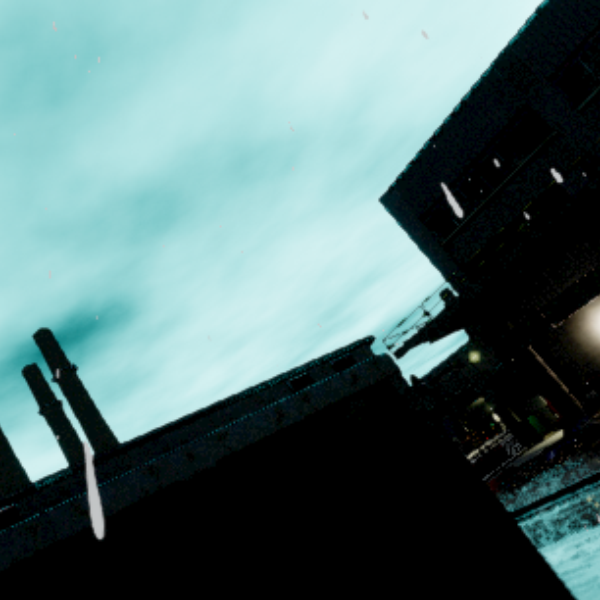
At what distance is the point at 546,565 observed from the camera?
2864 millimetres

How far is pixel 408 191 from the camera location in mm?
34537

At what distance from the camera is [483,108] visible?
31.4 m

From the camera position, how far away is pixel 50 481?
1982 millimetres

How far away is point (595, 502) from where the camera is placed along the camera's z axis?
17.2 m

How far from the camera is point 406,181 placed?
113ft

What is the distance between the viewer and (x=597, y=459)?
847 inches

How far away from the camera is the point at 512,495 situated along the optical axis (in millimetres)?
26022
